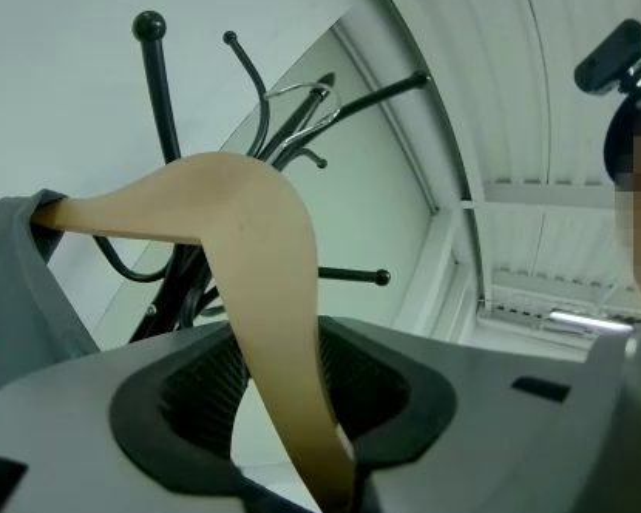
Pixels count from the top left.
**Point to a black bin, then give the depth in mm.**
I can't find the black bin in this picture.

